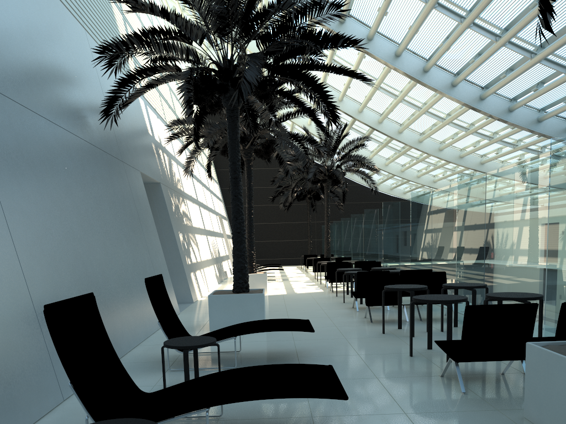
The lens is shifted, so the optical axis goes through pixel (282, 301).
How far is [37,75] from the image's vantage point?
248 inches

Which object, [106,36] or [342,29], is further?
[342,29]

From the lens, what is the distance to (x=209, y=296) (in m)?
8.59

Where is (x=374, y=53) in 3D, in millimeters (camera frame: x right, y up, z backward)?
(2719, 7389, -14323)

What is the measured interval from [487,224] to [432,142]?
13.6 metres

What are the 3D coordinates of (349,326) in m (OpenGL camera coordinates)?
(1.19, -0.45, -8.69)

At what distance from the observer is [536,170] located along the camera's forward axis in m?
6.83

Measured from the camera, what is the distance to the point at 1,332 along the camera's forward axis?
161 inches

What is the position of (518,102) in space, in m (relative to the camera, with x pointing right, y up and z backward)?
(6.85, 5.78, -14.00)

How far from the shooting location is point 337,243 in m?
25.5

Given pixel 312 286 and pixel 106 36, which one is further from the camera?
pixel 312 286

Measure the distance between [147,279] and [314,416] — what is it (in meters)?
2.84

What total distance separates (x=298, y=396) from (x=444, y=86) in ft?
46.2

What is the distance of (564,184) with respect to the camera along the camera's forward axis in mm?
5667

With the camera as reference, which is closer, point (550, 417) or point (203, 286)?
point (550, 417)

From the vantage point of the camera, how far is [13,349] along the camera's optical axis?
4216 mm

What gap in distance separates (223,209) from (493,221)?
24524 mm

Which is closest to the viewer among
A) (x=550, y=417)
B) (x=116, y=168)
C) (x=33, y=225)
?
(x=550, y=417)

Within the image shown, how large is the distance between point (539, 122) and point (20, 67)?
14.4m

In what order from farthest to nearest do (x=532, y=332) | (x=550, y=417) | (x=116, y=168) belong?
(x=116, y=168) > (x=532, y=332) > (x=550, y=417)

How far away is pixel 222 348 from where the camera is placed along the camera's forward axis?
7.17 m

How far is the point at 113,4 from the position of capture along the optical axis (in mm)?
12439

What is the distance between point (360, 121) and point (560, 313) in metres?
17.7
